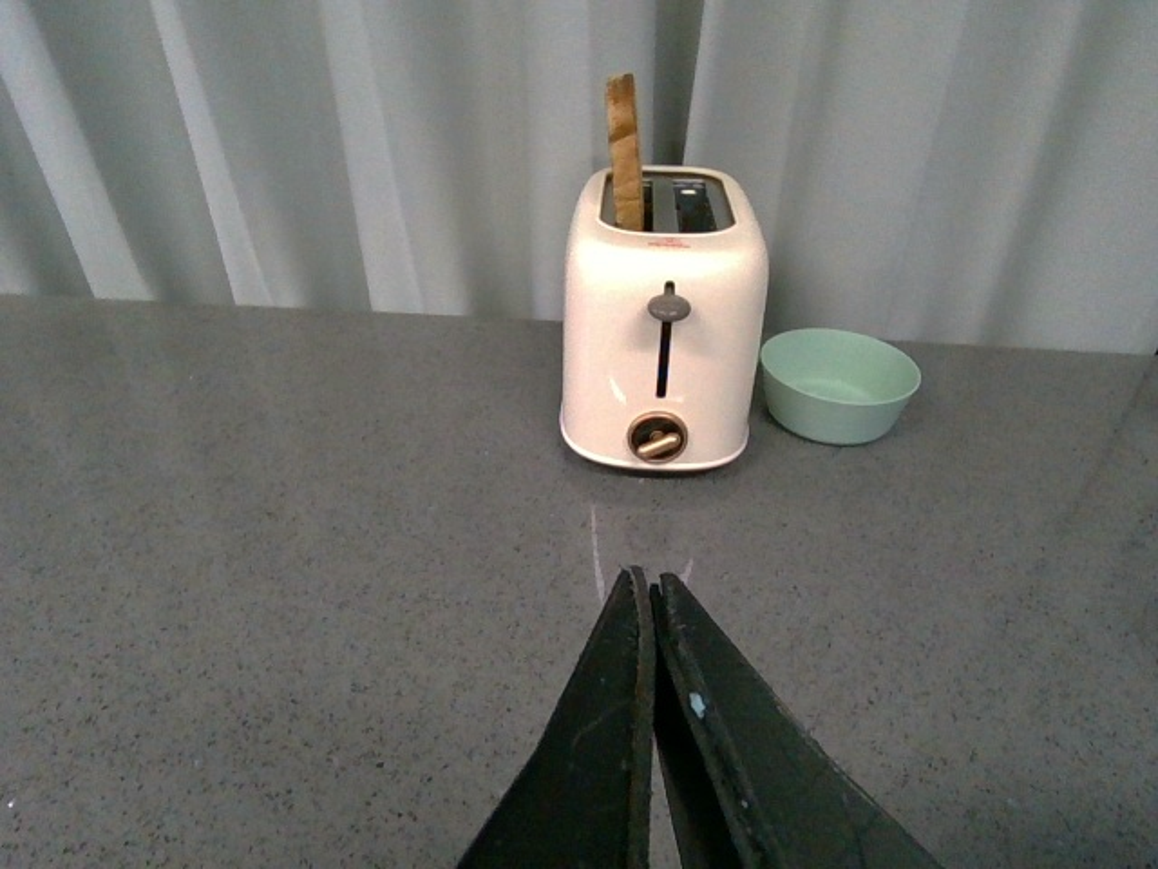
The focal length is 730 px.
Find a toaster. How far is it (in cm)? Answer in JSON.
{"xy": [664, 299], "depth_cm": 40.8}
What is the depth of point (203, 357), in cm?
66.4
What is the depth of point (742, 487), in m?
0.503
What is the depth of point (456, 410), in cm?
58.7
